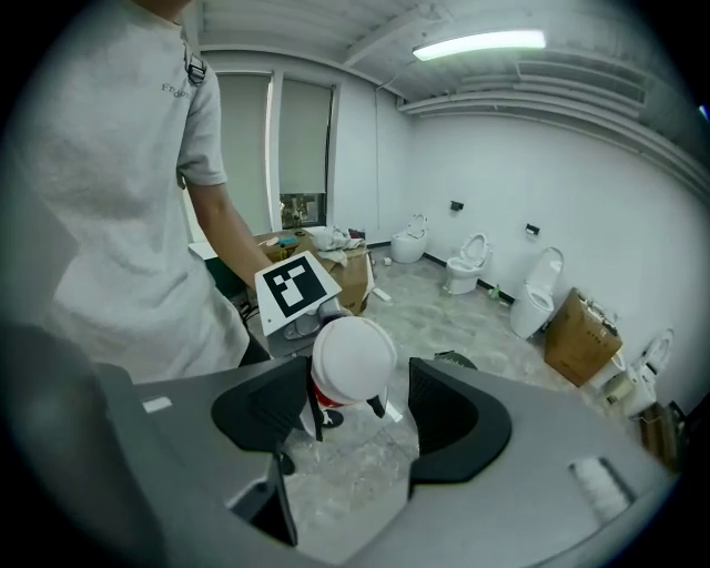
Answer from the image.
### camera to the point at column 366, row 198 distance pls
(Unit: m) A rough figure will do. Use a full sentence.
From the lens, the point at column 366, row 198 is about 2.6 m away.

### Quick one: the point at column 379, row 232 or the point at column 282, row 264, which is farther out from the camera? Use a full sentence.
When the point at column 282, row 264 and the point at column 379, row 232 are compared by camera distance, the farther is the point at column 379, row 232.

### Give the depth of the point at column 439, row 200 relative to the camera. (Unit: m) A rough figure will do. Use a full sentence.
The distance between the camera and the point at column 439, row 200 comes out to 2.4 m.

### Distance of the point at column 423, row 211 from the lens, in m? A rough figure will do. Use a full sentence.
The camera is separated from the point at column 423, row 211 by 2.7 m.

